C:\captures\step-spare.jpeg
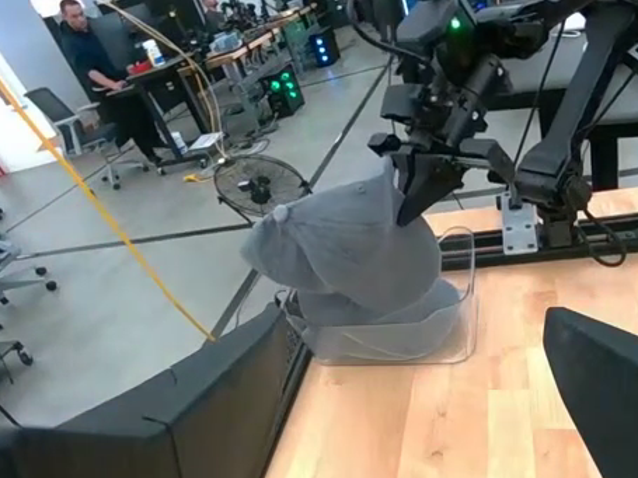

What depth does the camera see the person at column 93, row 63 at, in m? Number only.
4.17

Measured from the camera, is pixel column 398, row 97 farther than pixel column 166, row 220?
nope

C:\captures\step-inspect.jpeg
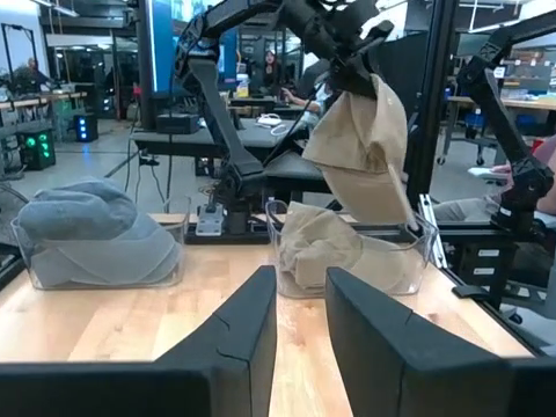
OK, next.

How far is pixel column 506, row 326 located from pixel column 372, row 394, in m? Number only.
0.56

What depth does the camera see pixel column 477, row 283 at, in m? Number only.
0.83

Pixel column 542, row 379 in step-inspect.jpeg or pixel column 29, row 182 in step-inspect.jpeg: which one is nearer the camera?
pixel column 542, row 379 in step-inspect.jpeg

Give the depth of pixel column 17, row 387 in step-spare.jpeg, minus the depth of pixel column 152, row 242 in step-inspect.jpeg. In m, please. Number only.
1.98

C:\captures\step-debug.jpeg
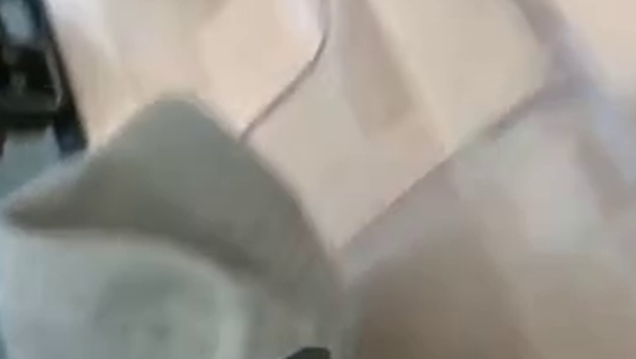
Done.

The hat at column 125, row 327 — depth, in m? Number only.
0.20

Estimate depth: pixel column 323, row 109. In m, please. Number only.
0.32

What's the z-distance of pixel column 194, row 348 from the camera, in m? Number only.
0.20

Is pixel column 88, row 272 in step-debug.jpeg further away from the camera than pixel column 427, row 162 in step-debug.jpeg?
nope

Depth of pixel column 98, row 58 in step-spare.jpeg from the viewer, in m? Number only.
4.14

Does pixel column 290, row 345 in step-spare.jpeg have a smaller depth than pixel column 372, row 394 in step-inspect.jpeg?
nope

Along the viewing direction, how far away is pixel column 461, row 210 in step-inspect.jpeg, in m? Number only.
1.53

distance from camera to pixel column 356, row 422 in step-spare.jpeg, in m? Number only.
0.55

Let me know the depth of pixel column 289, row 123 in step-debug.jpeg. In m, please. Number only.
0.33

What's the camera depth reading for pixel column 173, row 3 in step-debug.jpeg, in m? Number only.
0.39

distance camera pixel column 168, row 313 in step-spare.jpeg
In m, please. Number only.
2.66

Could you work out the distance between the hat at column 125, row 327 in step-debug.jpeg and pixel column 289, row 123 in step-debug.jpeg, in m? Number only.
0.15

